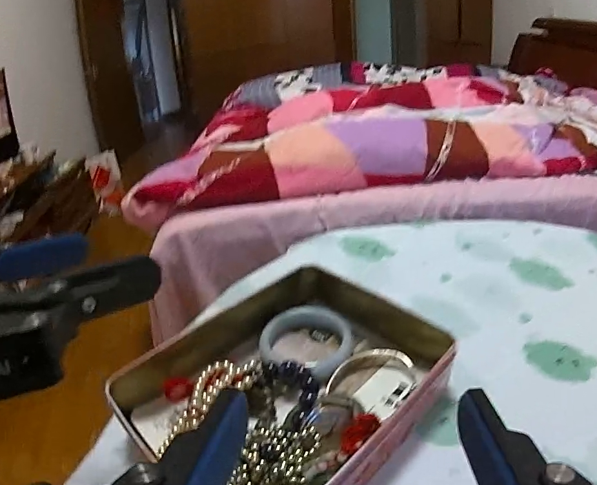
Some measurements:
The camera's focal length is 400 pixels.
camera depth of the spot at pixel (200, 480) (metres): 0.077
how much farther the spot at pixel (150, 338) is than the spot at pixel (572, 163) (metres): 0.307
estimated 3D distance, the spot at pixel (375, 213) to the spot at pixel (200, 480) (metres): 0.860
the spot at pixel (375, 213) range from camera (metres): 0.904
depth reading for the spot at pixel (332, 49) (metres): 3.048
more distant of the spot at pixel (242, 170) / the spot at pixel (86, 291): spot at pixel (242, 170)
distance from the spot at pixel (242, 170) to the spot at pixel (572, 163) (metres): 0.955
